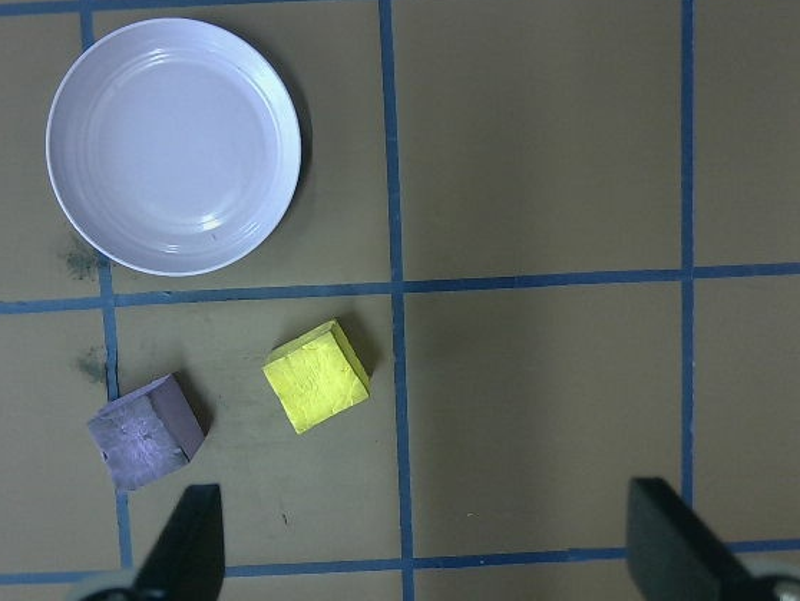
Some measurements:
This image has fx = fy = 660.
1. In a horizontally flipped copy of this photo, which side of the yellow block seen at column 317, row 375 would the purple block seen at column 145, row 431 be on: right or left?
right
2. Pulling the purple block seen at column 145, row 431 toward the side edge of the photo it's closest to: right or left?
left
